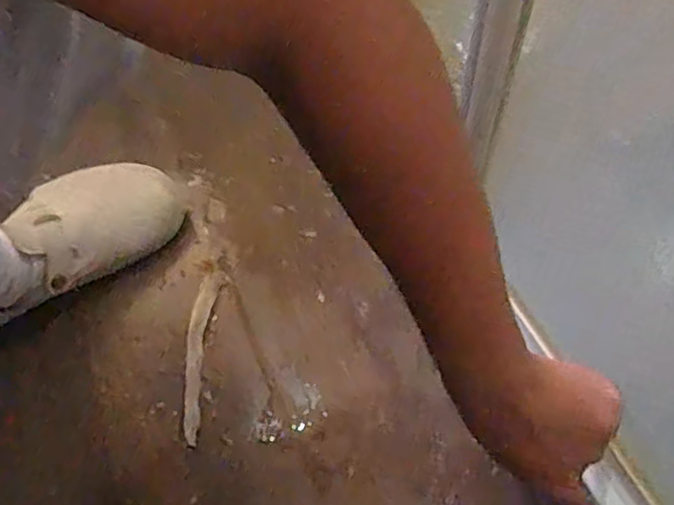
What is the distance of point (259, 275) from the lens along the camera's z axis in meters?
0.548

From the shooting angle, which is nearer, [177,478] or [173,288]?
[177,478]

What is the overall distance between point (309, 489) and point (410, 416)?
0.293 ft

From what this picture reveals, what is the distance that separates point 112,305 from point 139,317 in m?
0.025

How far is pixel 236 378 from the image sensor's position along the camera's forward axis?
19.73 inches

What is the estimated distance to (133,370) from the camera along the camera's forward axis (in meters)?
0.504

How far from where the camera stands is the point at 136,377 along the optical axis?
1.645 ft

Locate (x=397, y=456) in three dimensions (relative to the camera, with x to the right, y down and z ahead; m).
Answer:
(0.043, 0.147, 0.462)

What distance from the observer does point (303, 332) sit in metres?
0.522

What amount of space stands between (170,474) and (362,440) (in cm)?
14.1

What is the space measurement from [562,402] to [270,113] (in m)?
0.367

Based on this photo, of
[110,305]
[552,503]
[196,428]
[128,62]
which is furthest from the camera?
[128,62]

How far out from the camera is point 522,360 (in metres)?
0.338

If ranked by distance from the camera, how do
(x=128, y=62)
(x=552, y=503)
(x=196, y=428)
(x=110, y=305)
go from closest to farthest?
(x=552, y=503)
(x=196, y=428)
(x=110, y=305)
(x=128, y=62)

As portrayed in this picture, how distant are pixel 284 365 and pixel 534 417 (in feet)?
0.708

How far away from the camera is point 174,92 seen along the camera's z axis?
1.933 ft

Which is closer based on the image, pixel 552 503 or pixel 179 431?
pixel 552 503

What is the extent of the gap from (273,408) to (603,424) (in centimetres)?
23.8

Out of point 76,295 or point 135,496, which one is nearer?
point 135,496

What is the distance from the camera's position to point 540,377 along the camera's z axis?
34.0cm

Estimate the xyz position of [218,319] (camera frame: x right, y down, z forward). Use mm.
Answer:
(-97, 55, 527)

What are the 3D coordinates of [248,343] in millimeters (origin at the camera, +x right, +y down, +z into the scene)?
(-71, 73, 517)

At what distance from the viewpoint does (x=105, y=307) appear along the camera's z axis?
1.728 feet
